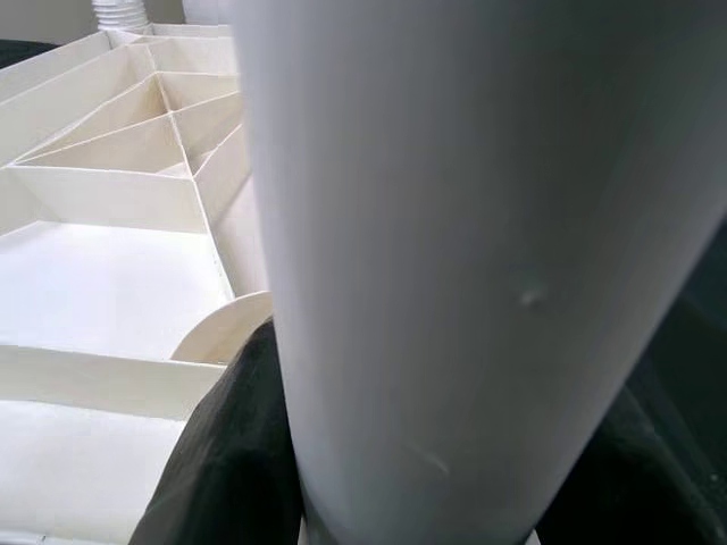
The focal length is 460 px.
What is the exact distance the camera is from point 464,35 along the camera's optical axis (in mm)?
39

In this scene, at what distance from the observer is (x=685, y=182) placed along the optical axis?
0.149ft

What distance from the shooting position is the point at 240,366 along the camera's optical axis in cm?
6.7

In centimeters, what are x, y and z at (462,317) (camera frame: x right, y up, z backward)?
(1.1, -0.6, -5.2)

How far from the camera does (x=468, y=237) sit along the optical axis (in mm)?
47

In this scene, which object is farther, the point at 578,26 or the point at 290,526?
the point at 290,526

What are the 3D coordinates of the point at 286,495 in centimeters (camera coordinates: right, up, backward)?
(-1.0, -2.9, -5.9)

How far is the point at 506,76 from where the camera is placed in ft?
0.132

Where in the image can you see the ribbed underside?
[102,228]

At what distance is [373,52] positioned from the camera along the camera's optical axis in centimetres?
4.2

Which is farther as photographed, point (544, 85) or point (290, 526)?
point (290, 526)

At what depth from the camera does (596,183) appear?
0.144 feet

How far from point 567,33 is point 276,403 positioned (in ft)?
0.174

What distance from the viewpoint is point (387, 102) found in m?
0.044

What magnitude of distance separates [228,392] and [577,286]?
0.151 ft

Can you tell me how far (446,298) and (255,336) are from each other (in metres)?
0.037

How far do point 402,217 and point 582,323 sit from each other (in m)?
0.024
